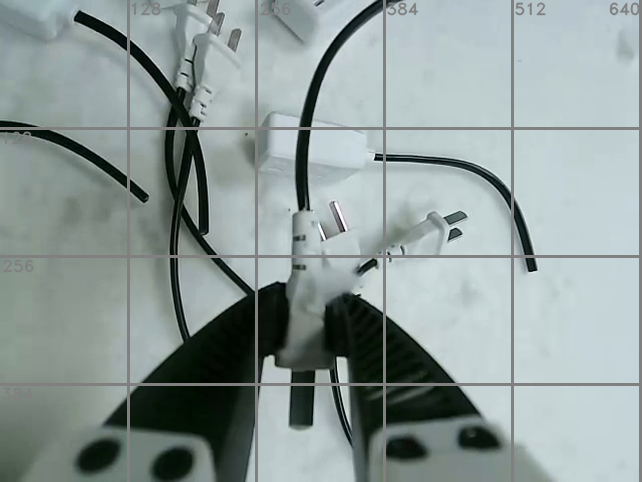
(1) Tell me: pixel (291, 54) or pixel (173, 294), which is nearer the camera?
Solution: Pixel (173, 294).
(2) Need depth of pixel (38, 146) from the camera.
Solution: 20 cm.
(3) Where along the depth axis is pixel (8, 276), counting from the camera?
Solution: 19 cm.
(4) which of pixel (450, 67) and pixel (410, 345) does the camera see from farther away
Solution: Pixel (450, 67).
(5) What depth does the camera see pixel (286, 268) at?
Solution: 22 cm.
